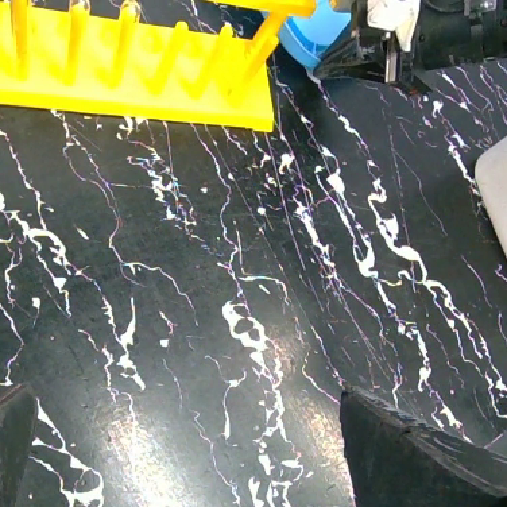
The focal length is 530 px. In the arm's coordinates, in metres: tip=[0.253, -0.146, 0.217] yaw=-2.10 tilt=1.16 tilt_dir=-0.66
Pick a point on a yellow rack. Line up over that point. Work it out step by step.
Yellow rack: pixel (34, 57)
Going straight down, the gripper lands at: (92, 439)
Gap right in the picture ≈ -0.060 m
Gap up in the picture ≈ 0.264 m
Picture right, in the arm's axes = (cos(yaw), sin(yaw)) = (cos(-2.10), sin(-2.10)) = (-0.505, -0.863)
Picture up, in the arm's axes = (-sin(yaw), cos(yaw)) = (0.863, -0.505)
Move = gap right × picture right + gap up × picture up = -0.060 × (-0.505, -0.863) + 0.264 × (0.863, -0.505) = (0.258, -0.082) m
New position = tip + move = (0.253, -0.146) + (0.258, -0.082) = (0.511, -0.228) m
Distance to move = √(0.258² + (-0.082)²) = 0.271 m
Lined up already (within 0.02 m)? 0.271 ≥ 0.02, so no
